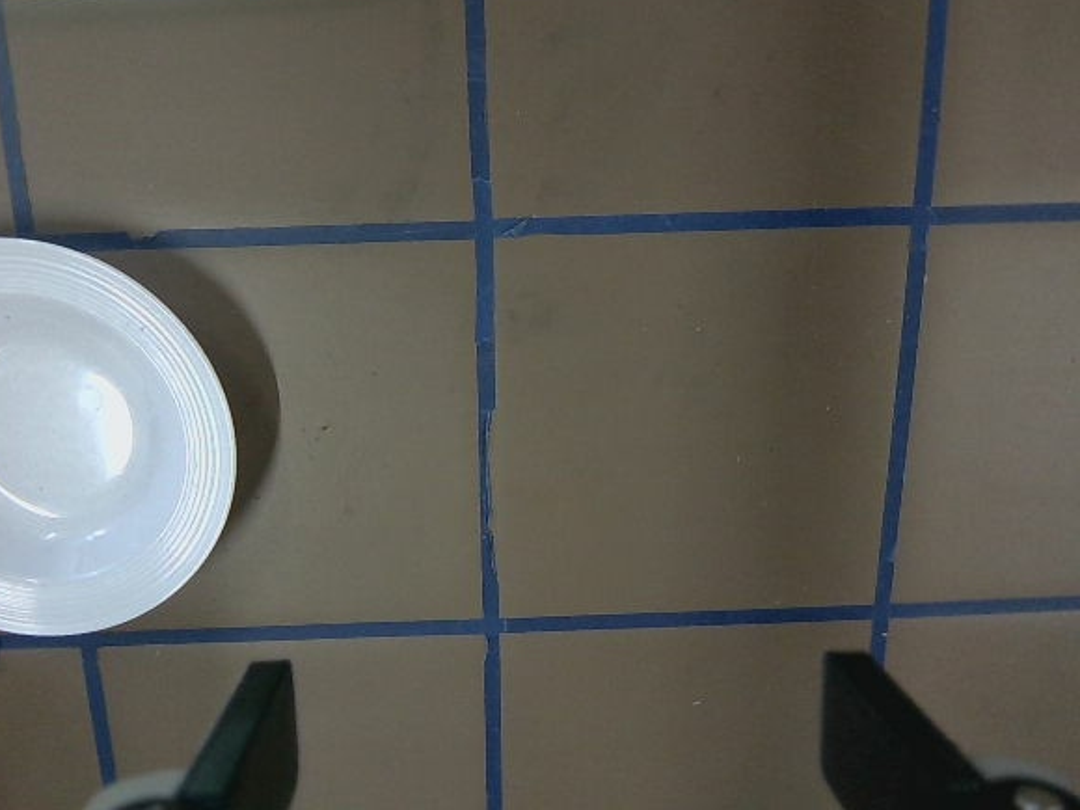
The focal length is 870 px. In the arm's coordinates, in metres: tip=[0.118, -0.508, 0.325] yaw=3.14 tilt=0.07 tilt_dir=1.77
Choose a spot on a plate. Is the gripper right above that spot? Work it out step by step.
Plate: pixel (64, 442)
Going straight down, the gripper lands at: (501, 358)
Gap right in the image ≈ -0.246 m
Gap up in the image ≈ -0.039 m
Image right, in the arm's axes = (cos(yaw), sin(yaw)) = (cos(3.14), sin(3.14)) = (-1.000, 0.002)
Image up, in the arm's axes = (-sin(yaw), cos(yaw)) = (-0.002, -1.000)
Move = gap right × image right + gap up × image up = -0.246 × (-1.000, 0.002) + (-0.039) × (-0.002, -1.000) = (0.246, 0.039) m
Goal = tip + move = (0.118, -0.508) + (0.246, 0.039) = (0.364, -0.469) m
Length of the move = √(0.246² + 0.039²) = 0.249 m
Lined up (within 0.02 m)? 0.249 ≥ 0.02, so no
